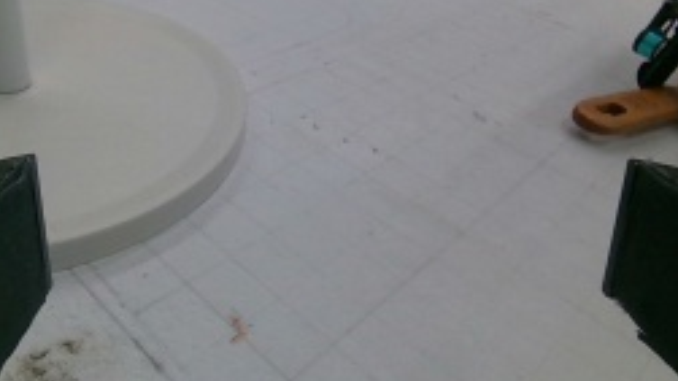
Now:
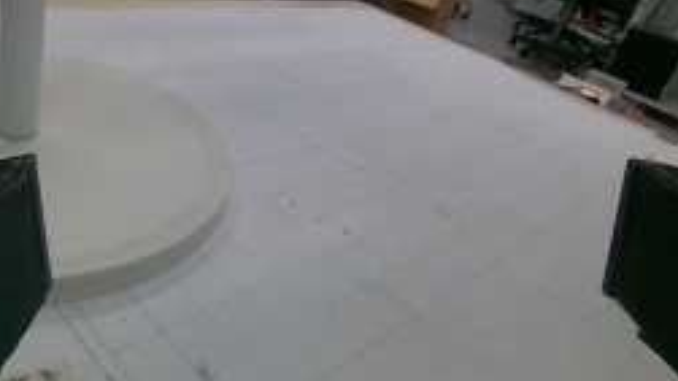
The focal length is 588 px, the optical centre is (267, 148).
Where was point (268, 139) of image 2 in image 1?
[282, 58]
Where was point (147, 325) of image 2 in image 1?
[170, 279]
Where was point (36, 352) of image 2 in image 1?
[55, 322]
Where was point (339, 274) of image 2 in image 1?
[372, 197]
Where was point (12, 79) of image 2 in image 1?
out of view
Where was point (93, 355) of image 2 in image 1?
[116, 318]
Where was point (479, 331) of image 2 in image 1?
[530, 242]
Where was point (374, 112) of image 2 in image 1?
[393, 15]
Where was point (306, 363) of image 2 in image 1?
[346, 300]
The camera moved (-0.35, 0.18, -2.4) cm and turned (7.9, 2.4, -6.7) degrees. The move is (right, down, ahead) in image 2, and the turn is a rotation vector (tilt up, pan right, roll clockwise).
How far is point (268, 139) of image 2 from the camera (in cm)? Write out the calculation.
Same point in image 1: (282, 58)
Lens distortion: small
Corrected for the turn = (282, 58) rotated by (-7.9, -2.4, 6.7) degrees = (263, 141)
Disparity in x = 263 − 268 = -5 px, too small to triangulate
Estimated depth ≈ 37.4 cm
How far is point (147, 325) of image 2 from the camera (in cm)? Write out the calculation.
Same point in image 1: (170, 279)
Lens distortion: small
Corrected for the turn = (170, 279) rotated by (-7.9, -2.4, 6.7) degrees = (120, 354)
Disparity in y = 354 − 325 = 29 px
Pixels from centre = 354 − 148 = 206 px
Depth = (focal length × move down − pixels from centre × move ahead) / disparity = (588 × 0.18 − 206 × (-2.4)) / 29 = (105.84 − (-494.4)) / 29 = 600.24 / 29 = 20.7 cm
